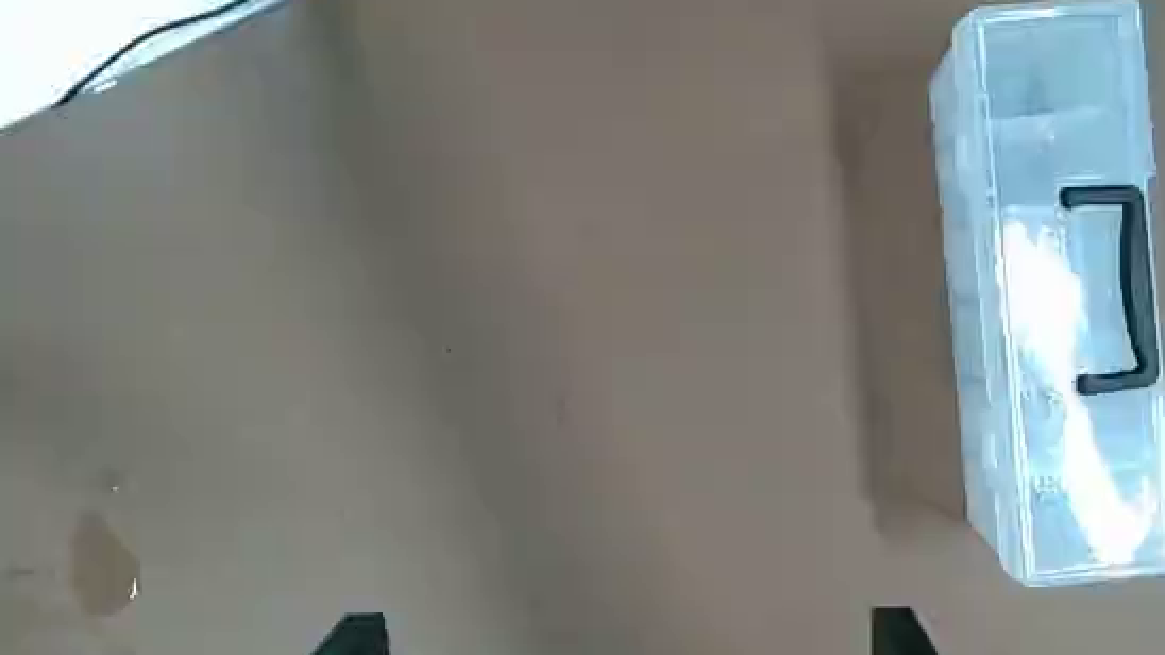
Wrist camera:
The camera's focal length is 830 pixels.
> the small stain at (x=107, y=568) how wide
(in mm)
Approximately 56 mm.
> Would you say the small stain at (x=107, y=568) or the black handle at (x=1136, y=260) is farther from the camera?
That's the small stain.
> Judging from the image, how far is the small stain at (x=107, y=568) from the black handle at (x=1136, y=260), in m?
The distance is about 0.791 m.
